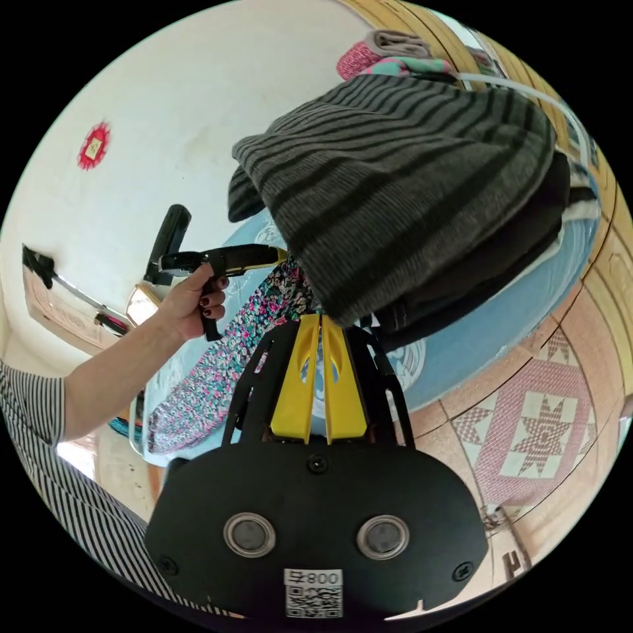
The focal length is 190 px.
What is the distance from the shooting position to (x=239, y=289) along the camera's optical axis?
67.6 cm

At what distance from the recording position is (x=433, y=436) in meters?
0.754

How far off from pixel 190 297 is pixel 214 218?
1103 millimetres

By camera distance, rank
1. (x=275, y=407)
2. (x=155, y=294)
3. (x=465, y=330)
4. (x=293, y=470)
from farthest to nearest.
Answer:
(x=155, y=294), (x=465, y=330), (x=275, y=407), (x=293, y=470)

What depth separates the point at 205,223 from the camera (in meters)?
0.952

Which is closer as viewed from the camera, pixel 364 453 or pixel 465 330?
pixel 364 453

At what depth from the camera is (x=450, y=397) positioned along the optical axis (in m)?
0.780

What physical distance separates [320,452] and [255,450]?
20 millimetres

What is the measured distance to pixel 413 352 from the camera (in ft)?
0.950

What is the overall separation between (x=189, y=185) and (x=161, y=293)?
85.7 cm

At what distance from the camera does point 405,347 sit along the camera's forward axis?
11.64 inches

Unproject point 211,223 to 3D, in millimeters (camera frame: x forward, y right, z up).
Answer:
(966, -685, 625)

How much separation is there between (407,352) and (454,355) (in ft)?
0.289

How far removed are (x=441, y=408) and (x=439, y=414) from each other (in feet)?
0.109

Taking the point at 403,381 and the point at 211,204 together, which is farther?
the point at 211,204

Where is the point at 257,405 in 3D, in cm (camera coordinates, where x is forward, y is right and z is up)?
(6.6, -2.4, -3.2)

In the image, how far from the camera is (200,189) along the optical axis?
78.6 centimetres

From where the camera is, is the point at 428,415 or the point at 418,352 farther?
the point at 428,415

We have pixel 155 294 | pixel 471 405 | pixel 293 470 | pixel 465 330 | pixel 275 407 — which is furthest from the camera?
pixel 155 294

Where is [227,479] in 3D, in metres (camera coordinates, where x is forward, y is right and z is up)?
(0.038, -0.026, -0.045)

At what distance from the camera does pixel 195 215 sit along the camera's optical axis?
0.891 meters

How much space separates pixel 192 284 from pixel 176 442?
2.447ft

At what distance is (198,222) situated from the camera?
0.928 meters
